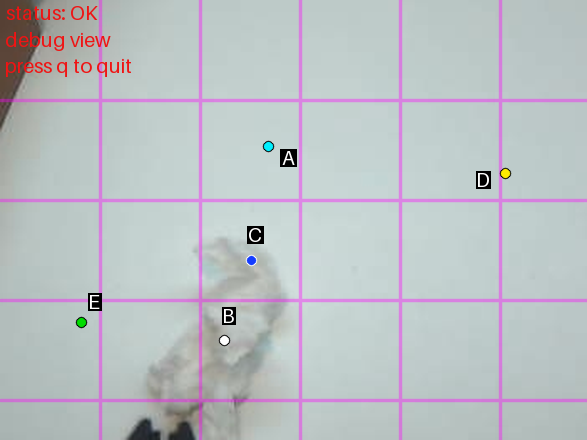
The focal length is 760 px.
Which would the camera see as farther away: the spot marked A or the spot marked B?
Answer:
The spot marked A
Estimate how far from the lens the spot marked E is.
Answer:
313 millimetres
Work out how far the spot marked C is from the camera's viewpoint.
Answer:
326 millimetres
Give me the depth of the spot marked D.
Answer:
349 millimetres
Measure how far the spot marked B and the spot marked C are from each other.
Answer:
38 millimetres
